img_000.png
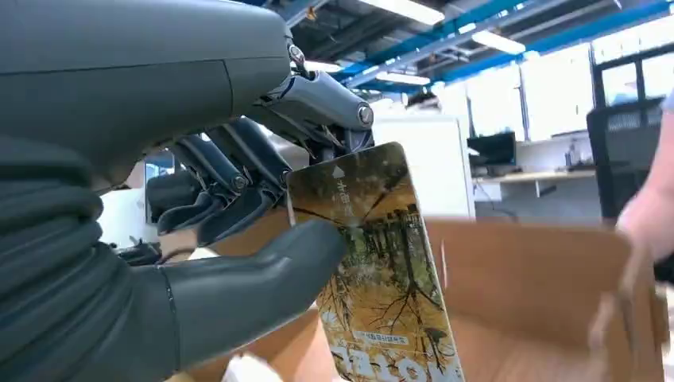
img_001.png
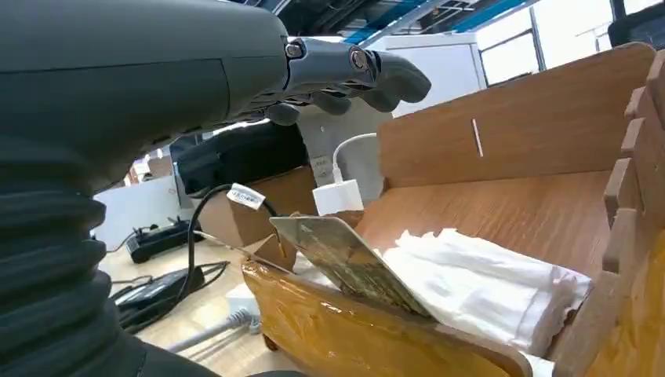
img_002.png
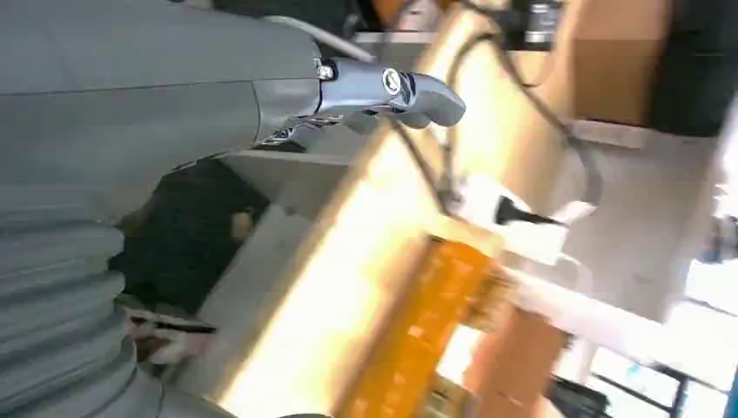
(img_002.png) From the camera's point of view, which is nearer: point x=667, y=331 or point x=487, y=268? point x=487, y=268
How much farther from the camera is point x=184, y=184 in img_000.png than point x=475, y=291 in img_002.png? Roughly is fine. 0.31 m
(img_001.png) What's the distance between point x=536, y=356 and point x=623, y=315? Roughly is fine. 0.04 m
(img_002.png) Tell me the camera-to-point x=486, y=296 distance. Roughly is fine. 0.38 m
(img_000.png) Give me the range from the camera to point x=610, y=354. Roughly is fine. 0.13 m
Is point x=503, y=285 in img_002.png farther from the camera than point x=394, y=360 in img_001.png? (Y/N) Y
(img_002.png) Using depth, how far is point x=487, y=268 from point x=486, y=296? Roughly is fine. 0.04 m
